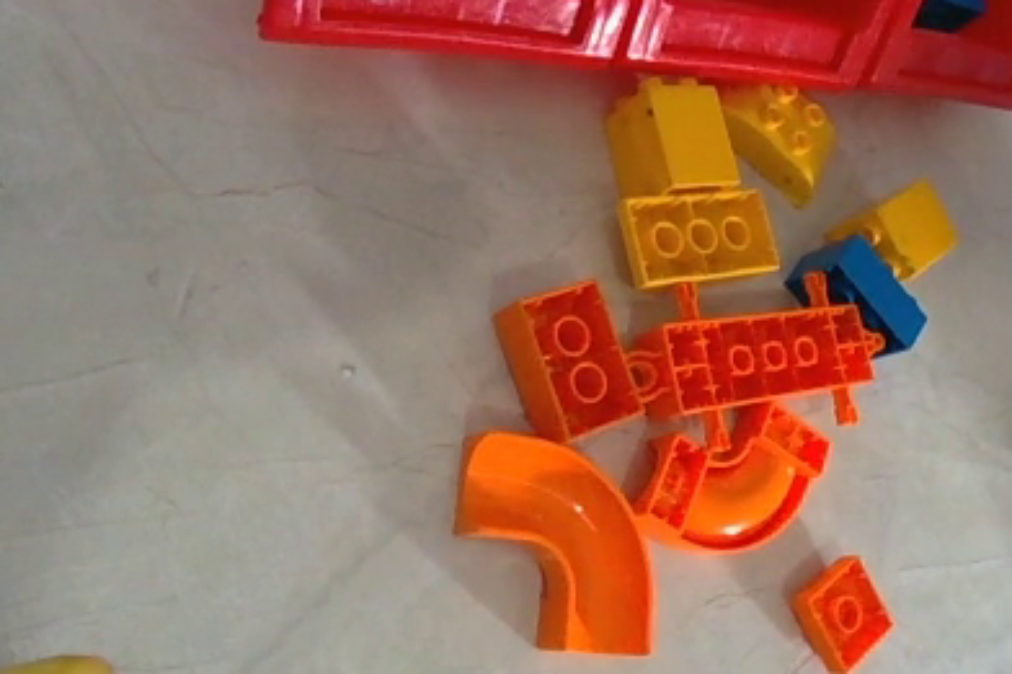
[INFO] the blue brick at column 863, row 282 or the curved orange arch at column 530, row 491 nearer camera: curved orange arch
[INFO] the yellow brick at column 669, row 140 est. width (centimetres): 4.3
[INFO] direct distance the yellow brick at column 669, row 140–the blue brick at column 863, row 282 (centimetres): 9.8
